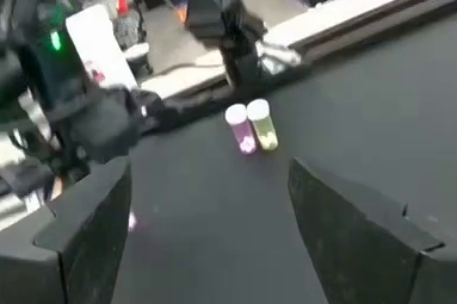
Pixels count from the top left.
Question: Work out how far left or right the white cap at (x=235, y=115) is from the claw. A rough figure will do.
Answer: Right: 0.07 m.

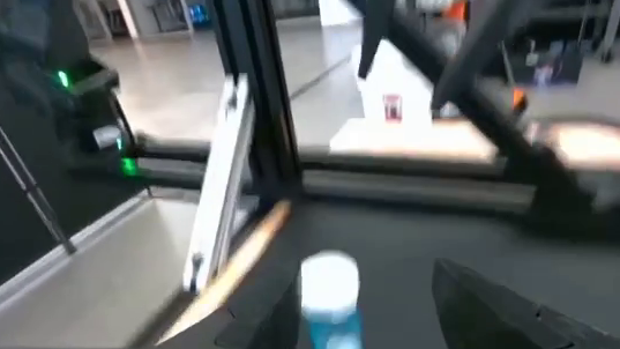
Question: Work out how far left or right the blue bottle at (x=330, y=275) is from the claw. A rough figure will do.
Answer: Left: 0.01 m.

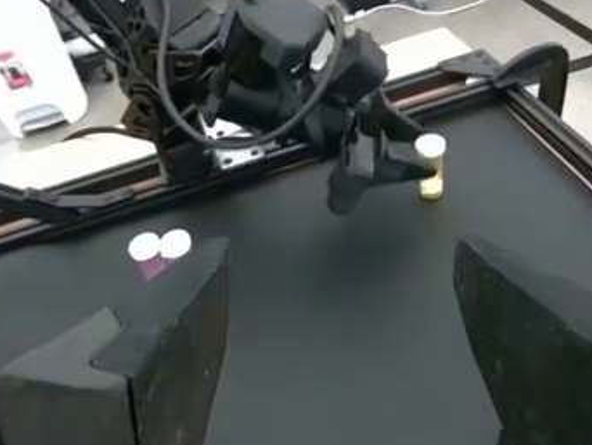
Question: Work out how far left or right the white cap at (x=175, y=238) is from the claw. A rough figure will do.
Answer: Left: 0.11 m.

